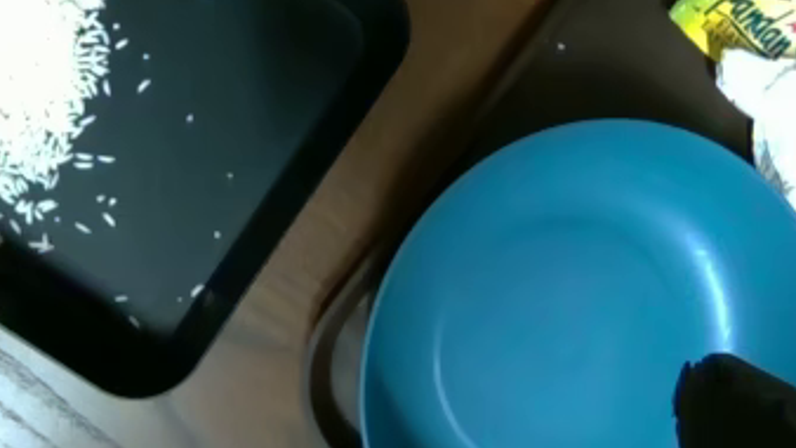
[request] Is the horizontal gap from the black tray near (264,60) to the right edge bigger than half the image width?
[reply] Yes
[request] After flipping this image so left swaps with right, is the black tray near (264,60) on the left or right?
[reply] Right
